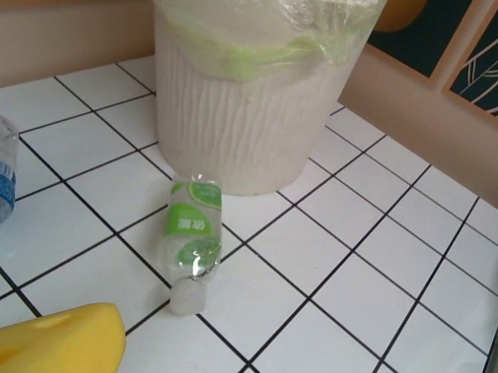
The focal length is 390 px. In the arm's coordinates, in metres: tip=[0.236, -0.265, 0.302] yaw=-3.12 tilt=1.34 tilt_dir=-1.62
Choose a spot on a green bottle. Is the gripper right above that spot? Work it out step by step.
Green bottle: at (192, 234)
Going straight down, the gripper lands: below the image
Error right in the image ≈ -0.052 m
Error up in the image ≈ 0.211 m
Image right, in the arm's axes = (cos(yaw), sin(yaw)) = (cos(-3.12), sin(-3.12)) = (-1.000, -0.022)
Image up, in the arm's axes = (-sin(yaw), cos(yaw)) = (0.022, -1.000)
Move = error right · image right + error up · image up = -0.052 · (-1.000, -0.022) + 0.211 · (0.022, -1.000) = (0.057, -0.210) m
Target = tip + move = (0.236, -0.265) + (0.057, -0.210) = (0.293, -0.475) m
Length of the move = √(0.057² + (-0.210)²) = 0.218 m
Lined up (within 0.02 m)? 0.218 ≥ 0.02, so no
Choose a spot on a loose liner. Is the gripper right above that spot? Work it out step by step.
Loose liner: at (291, 3)
Going straight down, the gripper lands: below the image
Error right in the image ≈ -0.014 m
Error up in the image ≈ 0.297 m
Image right, in the arm's axes = (cos(yaw), sin(yaw)) = (cos(-3.12), sin(-3.12)) = (-1.000, -0.022)
Image up, in the arm's axes = (-sin(yaw), cos(yaw)) = (0.022, -1.000)
Move = error right · image right + error up · image up = -0.014 · (-1.000, -0.022) + 0.297 · (0.022, -1.000) = (0.021, -0.297) m
Target = tip + move = (0.236, -0.265) + (0.021, -0.297) = (0.257, -0.562) m
Length of the move = √(0.021² + (-0.297)²) = 0.298 m
Lined up (within 0.02 m)? 0.298 ≥ 0.02, so no
